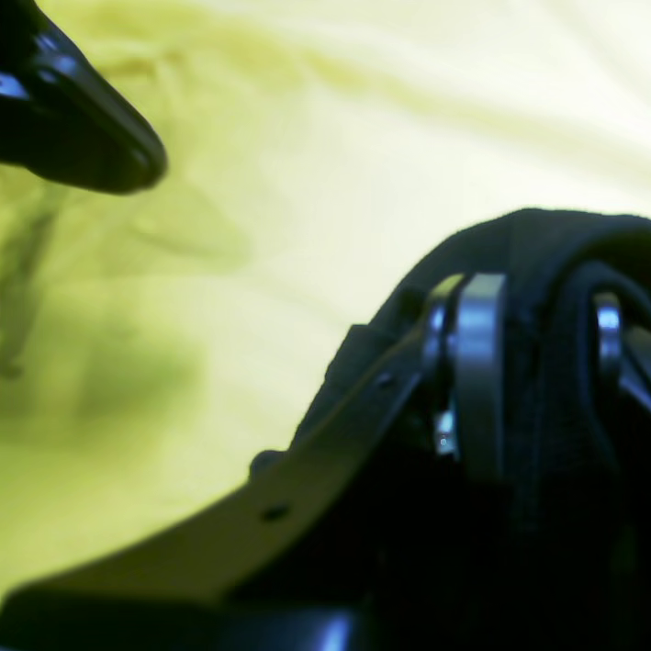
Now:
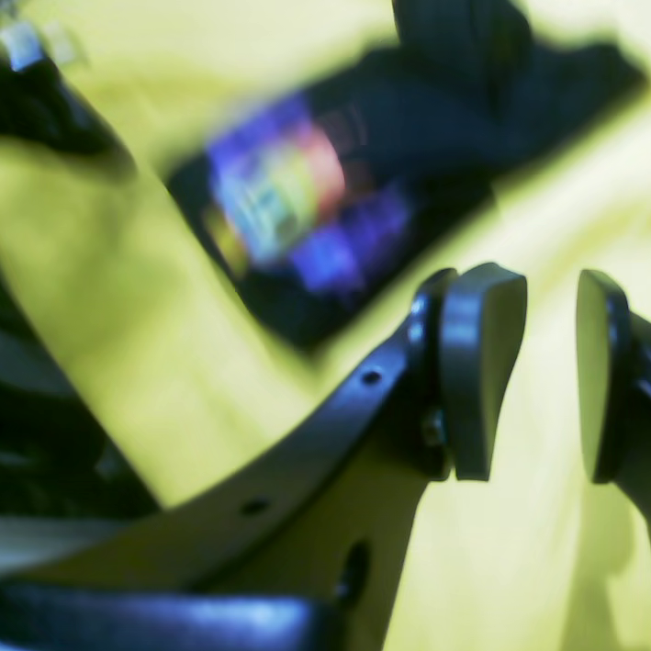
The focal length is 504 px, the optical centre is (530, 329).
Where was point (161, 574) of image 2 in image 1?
on the gripper
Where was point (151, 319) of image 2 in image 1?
[84, 486]
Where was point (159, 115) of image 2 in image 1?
[182, 88]
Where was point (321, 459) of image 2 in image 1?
on the gripper
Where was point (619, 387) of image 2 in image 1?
on the gripper
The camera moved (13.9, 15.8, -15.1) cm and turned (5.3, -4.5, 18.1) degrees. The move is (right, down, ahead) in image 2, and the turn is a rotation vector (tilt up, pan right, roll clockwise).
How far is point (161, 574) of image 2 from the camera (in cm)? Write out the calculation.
In image 1: it moves with the camera, so can't triangulate
Depth ≈ 4.5 cm
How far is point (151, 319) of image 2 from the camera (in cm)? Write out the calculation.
In image 1: (84, 486)
Lens distortion: small
Without the rotation = (84, 486) rotated by (-5.3, 4.5, -18.1) degrees = (207, 652)
Shift in y = 652 - 319 = 333 px
Pixels from centre = 652 - 329 = 323 px
Depth = (focal length · move down - pixels from centre · move ahead) / shift = (504 · 15.8 - 323 · (-15.1)) / 333 = (7963.2 - (-4877.3)) / 333 = 12840.5 / 333 = 38.6 cm
